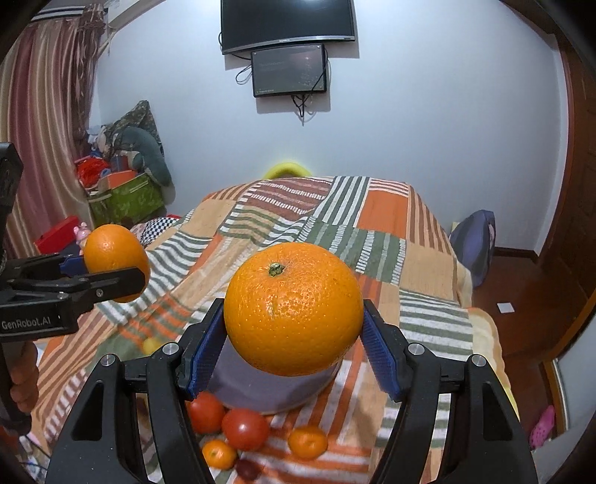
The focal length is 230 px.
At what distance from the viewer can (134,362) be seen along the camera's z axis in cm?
6.4

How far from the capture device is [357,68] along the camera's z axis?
3.005 ft

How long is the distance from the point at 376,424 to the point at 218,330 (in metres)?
0.21

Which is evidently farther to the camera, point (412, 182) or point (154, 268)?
point (412, 182)

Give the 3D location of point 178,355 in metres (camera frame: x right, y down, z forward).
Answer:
(-0.041, 0.039, 0.069)

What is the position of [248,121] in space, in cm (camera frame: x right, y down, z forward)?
(-25.5, -74.5, 120.3)

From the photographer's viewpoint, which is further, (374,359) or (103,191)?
(103,191)

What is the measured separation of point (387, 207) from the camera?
1.759 feet

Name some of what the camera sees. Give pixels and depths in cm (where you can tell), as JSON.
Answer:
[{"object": "grey-purple bowl", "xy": [261, 391], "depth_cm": 22.6}, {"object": "dark reddish fruit", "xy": [248, 469]}, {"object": "small yellow fruit", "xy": [151, 344], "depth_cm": 25.2}]

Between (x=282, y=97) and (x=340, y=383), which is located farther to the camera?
(x=282, y=97)

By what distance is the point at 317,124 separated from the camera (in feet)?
3.76

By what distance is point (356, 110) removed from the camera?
1.05m

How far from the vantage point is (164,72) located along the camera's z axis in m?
1.05

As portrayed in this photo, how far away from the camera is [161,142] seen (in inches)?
53.28

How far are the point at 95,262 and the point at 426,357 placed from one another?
0.641ft

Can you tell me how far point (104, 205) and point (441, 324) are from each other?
1.78 meters

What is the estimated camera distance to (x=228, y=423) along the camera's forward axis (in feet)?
0.54

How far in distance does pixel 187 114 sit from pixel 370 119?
3.736 ft
